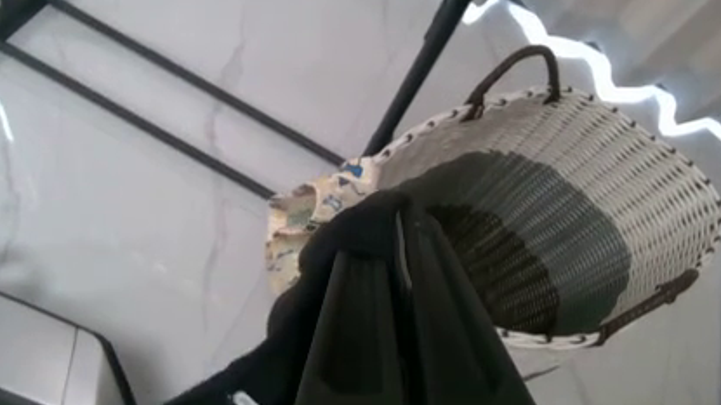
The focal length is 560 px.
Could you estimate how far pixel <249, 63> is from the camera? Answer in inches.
Around 46.2 in.
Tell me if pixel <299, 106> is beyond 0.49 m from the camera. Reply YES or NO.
YES.
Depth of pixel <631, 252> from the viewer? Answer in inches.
I'd estimate 33.8 in.
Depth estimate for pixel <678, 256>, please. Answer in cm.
Approximately 74.8 cm.
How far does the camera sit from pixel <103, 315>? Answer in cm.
87.5 cm.
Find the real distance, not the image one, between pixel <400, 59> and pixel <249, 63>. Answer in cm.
Around 34.3 cm.
